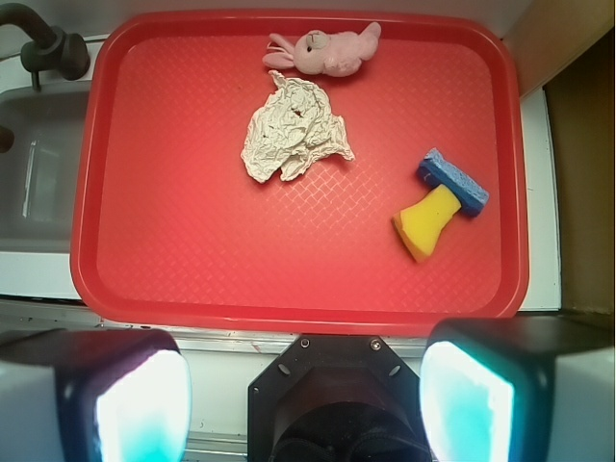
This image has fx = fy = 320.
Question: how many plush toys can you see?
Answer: just one

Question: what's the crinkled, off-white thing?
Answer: a crumpled piece of paper

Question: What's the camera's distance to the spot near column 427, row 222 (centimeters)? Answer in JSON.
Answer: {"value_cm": 25.7}

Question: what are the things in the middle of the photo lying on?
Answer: they're lying on a red plastic tray with a textured surface.

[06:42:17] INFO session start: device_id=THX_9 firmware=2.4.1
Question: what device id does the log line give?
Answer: the device id in the log line is THX_9.

